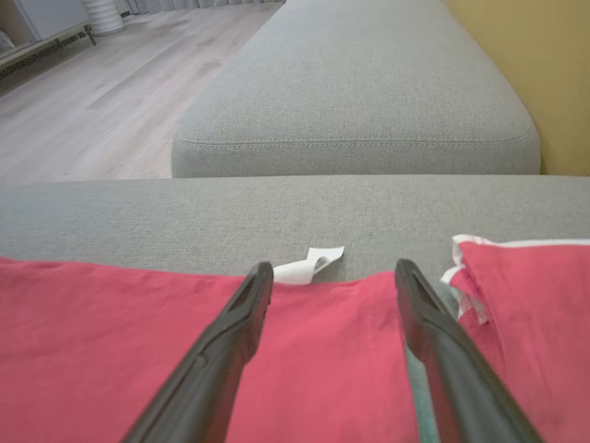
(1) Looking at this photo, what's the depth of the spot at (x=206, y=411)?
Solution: 60 mm
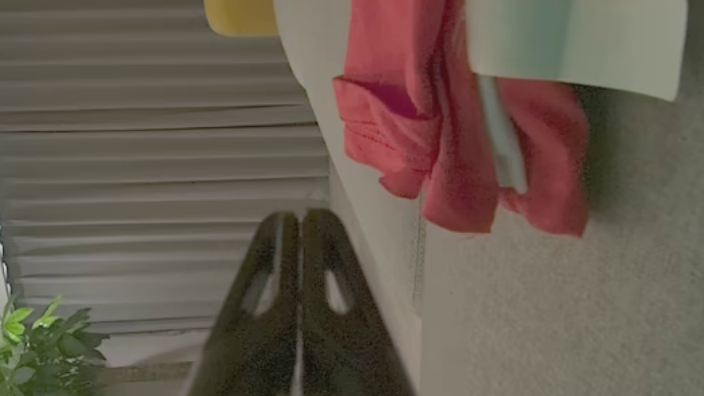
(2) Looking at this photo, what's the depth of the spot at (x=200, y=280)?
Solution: 4133 mm
